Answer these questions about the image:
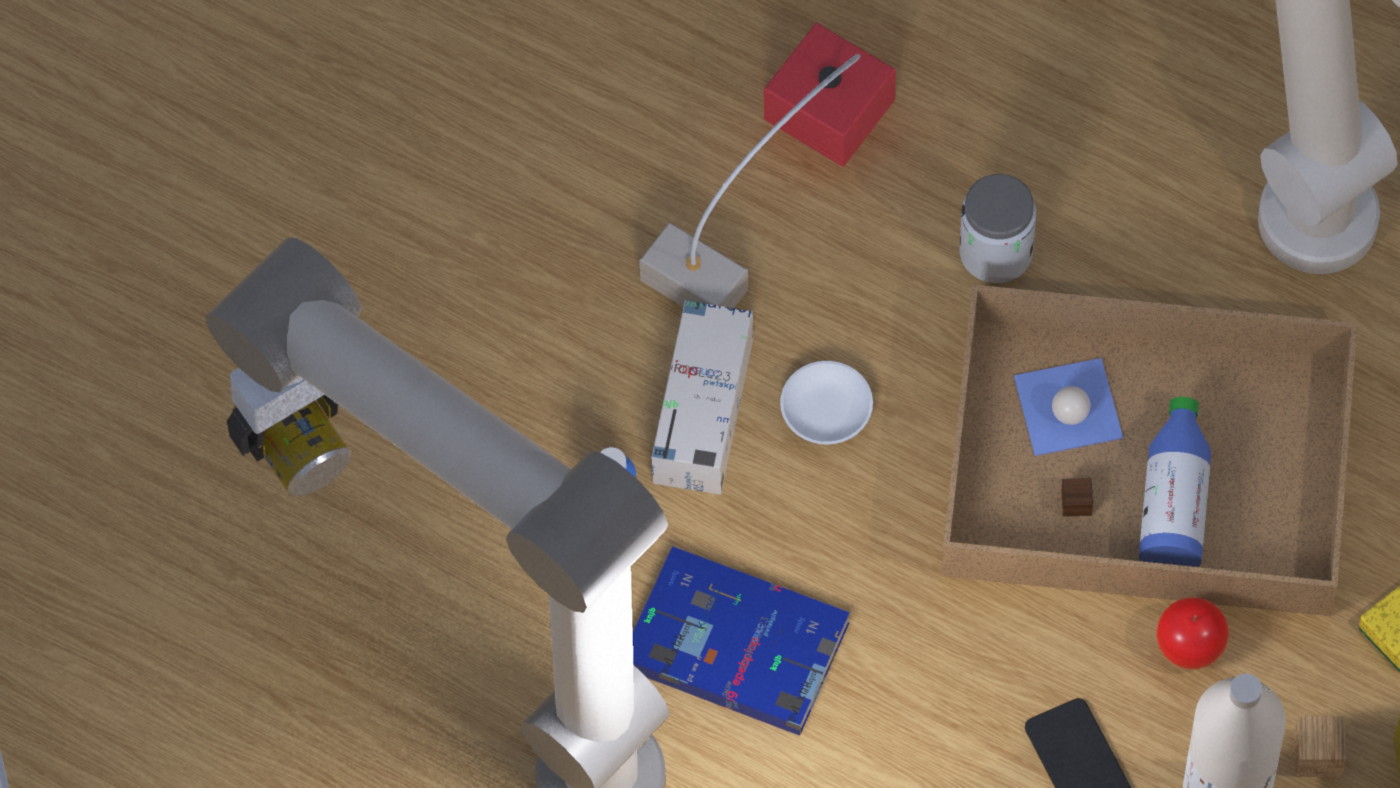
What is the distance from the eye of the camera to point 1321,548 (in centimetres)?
555.6

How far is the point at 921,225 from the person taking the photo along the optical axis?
572.9cm

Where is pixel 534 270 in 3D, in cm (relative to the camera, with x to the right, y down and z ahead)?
(-17.5, -13.1, 571.5)

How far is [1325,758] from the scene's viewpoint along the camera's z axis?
5.409 meters

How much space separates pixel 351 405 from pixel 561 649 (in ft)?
1.010

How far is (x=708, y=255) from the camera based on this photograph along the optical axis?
222.92 inches

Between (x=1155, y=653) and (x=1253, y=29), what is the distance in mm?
740

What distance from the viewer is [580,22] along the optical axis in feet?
19.174

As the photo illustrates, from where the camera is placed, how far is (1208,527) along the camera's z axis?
5.568 metres

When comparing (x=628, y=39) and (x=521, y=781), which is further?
(x=628, y=39)

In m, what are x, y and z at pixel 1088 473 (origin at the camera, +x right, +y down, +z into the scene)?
(0.403, 0.082, 5.597)

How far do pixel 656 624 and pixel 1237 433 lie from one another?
643mm

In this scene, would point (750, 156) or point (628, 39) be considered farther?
point (628, 39)

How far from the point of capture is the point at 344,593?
5558 mm

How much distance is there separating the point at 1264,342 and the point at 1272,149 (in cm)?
21.3

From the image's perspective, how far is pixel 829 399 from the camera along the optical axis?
563.9cm
